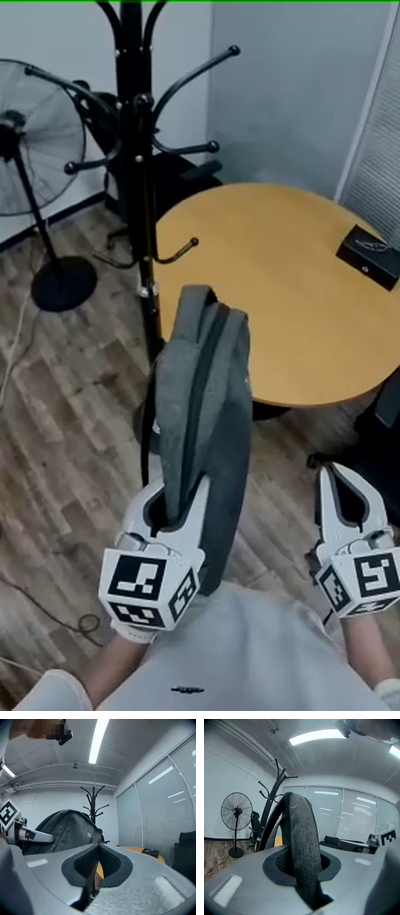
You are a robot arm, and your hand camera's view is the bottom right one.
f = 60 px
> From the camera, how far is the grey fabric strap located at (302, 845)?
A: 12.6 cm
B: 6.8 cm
B
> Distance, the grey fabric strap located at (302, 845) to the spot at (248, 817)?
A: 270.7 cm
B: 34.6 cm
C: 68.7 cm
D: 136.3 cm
D
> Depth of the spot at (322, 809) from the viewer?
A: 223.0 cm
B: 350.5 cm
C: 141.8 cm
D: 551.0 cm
C
